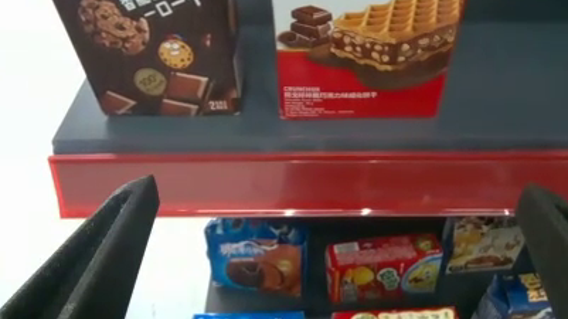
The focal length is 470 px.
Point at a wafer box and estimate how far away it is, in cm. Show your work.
Location: (367, 13)
Endpoints: (276, 40), (455, 40)
Apparent size = 455 - 276 = 179 px
Actual size ~ 9.0 cm
Distance from the camera = focal length * actual size / apparent size = 470 * 9.0 / 179 = 23.6 cm
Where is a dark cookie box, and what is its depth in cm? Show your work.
Location: (148, 13)
Endpoints: (71, 38), (235, 38)
Apparent size = 235 - 71 = 164 px
Actual size ~ 8.7 cm
Distance from the camera = focal length * actual size / apparent size = 470 * 8.7 / 164 = 24.9 cm
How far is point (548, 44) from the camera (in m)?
0.338
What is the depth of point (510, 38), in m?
0.343
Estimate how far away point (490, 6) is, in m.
0.373
